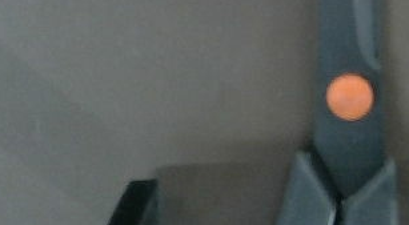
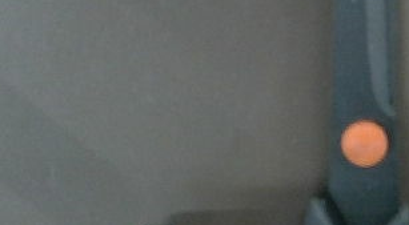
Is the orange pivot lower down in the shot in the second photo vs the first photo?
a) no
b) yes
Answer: b) yes
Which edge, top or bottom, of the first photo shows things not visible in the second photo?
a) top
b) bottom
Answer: b) bottom
